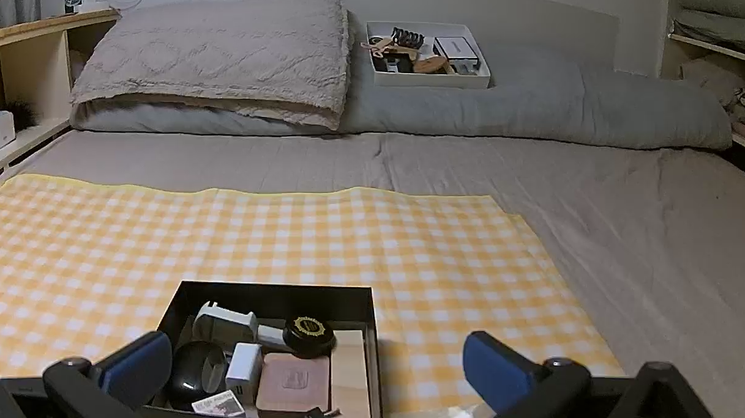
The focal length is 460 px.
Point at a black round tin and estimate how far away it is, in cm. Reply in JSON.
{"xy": [308, 337], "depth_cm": 42.3}
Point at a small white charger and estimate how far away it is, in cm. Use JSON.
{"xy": [245, 364], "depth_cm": 39.2}
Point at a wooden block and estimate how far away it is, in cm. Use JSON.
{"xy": [351, 376], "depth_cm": 40.1}
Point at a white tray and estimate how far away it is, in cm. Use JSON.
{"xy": [428, 80], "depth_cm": 110.5}
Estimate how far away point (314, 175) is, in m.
0.889
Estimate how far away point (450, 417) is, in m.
0.368
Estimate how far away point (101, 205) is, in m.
0.732
